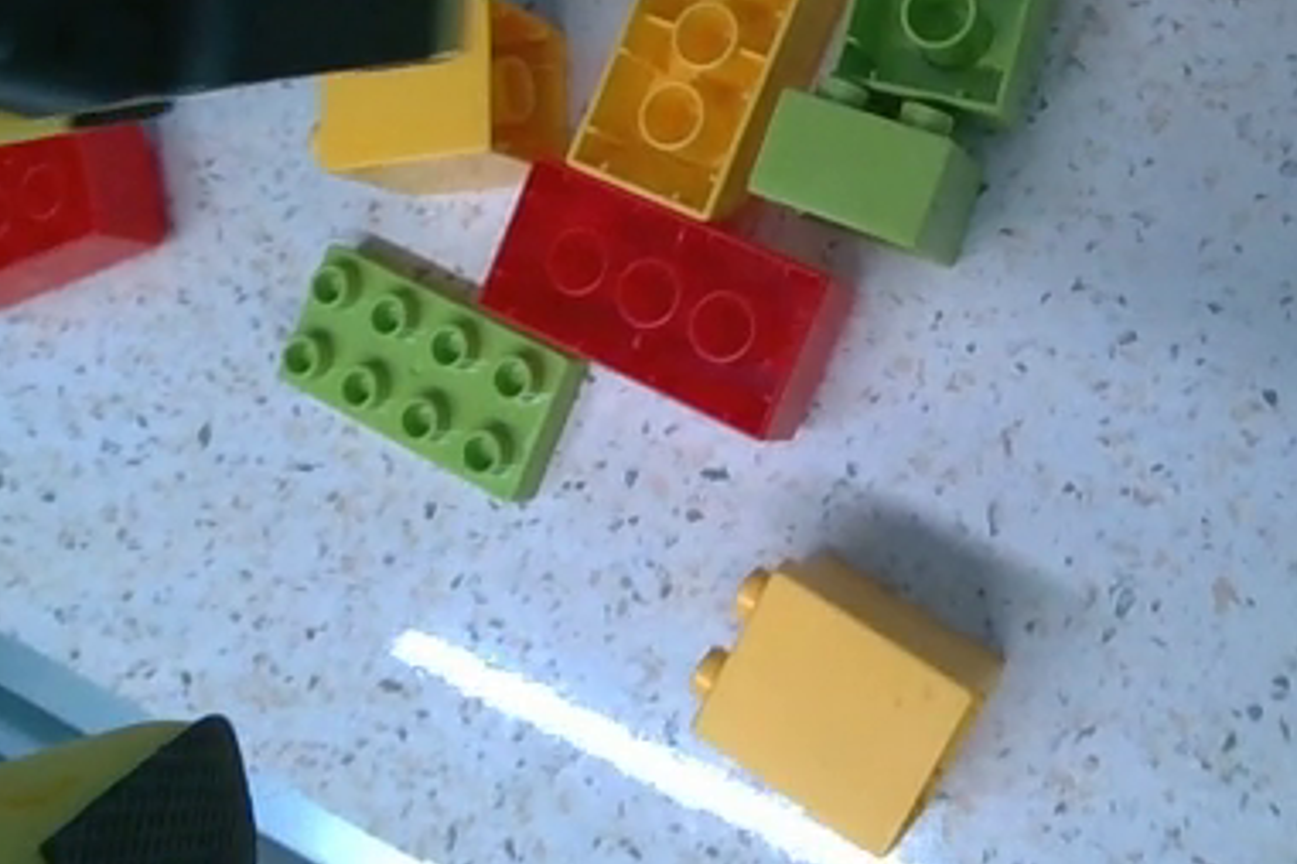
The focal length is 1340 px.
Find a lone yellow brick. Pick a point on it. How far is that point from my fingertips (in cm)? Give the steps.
Where the fingertips would meet: pixel (789, 786), depth ~ 9.3 cm
Lone yellow brick: pixel (841, 698), depth ~ 21.6 cm
Forward = object depth - fingertip depth = 21.6 - 9.3 = 12.3 cm
Right of the fingertips ~ 1.0 cm
Down from the fingertips ~ 3.1 cm
Distance = sqrt(forward**2 + right**2 + down**2) = sqrt(12.3**2 + 1.0**2 + 3.1**2) = 12.7 cm
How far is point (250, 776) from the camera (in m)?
0.290
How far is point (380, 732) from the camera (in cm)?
28.0
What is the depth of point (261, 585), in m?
0.293
